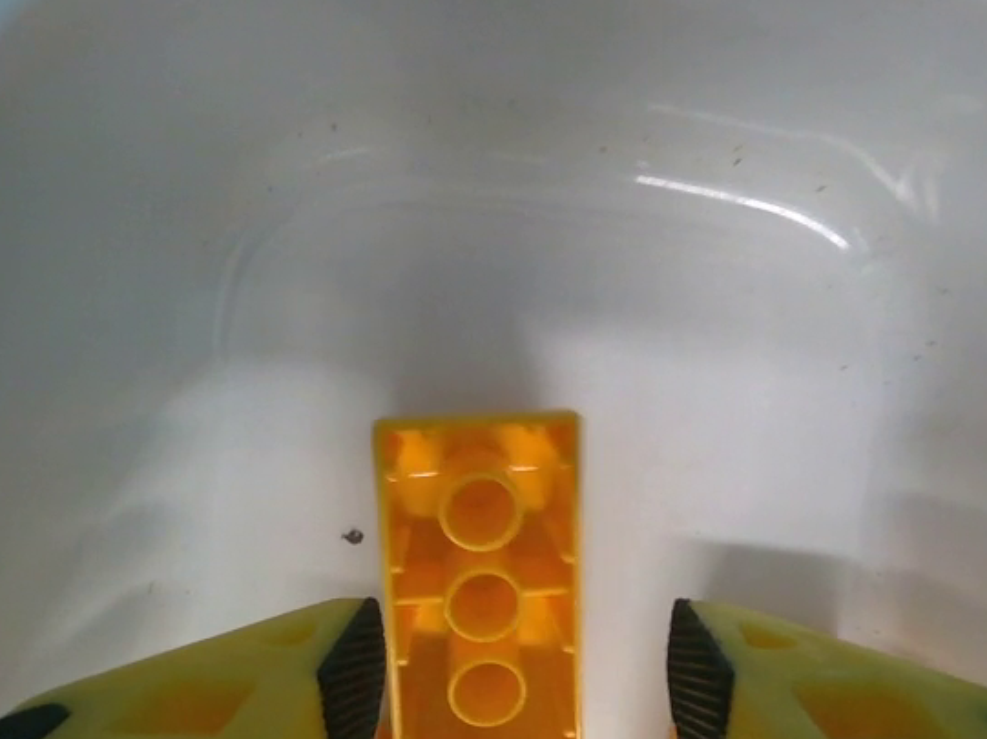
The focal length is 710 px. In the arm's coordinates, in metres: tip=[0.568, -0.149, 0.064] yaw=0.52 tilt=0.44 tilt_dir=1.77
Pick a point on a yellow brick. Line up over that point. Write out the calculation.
Yellow brick: pixel (480, 595)
Going straight down, the gripper lands at: (510, 590)
Offset right in the image ~ -0.005 m
Offset up in the image ~ -0.001 m
Image right, in the arm's axes = (cos(yaw), sin(yaw)) = (cos(0.52), sin(0.52)) = (0.868, 0.497)
Image up, in the arm's axes = (-sin(yaw), cos(yaw)) = (-0.497, 0.868)
Move = offset right * image right + offset up * image up = -0.005 * (0.868, 0.497) + (-0.001) * (-0.497, 0.868) = (-0.004, -0.003) m
Target = tip + move = (0.568, -0.149) + (-0.004, -0.003) = (0.564, -0.152) m
Distance to move = sqrt((-0.004)**2 + (-0.003)**2) = 0.005 m
Already lined up (within 0.02 m)? 0.005 < 0.02, so yes
